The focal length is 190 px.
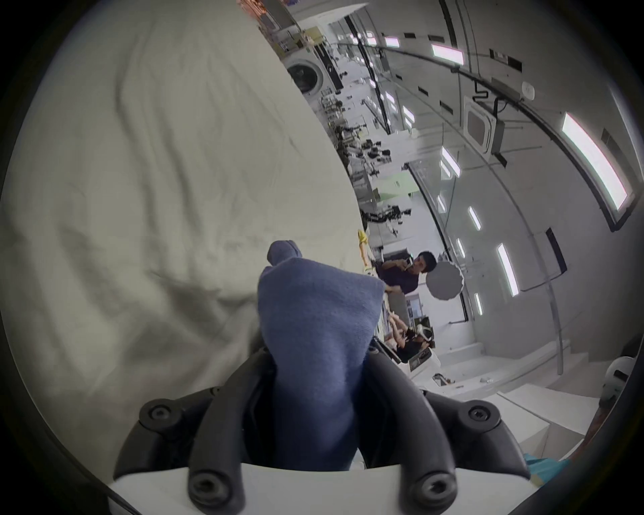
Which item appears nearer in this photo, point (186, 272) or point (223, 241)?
point (186, 272)

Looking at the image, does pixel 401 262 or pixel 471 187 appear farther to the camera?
pixel 471 187

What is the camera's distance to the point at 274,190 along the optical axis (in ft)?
0.919

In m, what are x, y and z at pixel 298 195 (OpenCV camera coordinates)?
(-0.048, -0.122, 0.361)

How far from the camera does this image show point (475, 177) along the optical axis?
216.10 inches

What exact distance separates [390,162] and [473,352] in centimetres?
899.5

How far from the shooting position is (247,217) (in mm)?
210

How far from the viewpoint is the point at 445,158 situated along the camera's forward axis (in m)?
4.646

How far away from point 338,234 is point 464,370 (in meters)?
9.435

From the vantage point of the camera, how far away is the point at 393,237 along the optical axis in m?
5.176

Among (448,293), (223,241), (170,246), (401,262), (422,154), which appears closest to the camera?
(170,246)

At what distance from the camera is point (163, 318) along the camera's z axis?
0.332ft

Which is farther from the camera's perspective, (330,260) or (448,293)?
(448,293)

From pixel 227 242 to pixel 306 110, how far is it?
0.740m

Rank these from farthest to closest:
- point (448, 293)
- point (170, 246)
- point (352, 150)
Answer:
1. point (352, 150)
2. point (448, 293)
3. point (170, 246)

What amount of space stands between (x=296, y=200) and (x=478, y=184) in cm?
844.1

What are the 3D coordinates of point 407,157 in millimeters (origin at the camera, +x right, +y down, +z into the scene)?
(3407, -4010, 6449)

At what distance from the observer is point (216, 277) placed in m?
0.157

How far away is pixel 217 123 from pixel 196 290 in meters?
0.196

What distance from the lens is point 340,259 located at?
21.71 inches

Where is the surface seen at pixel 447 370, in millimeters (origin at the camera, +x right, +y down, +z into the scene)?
(5424, 4912, 6147)

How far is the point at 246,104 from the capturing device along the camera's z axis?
0.230m

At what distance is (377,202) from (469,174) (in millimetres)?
4812
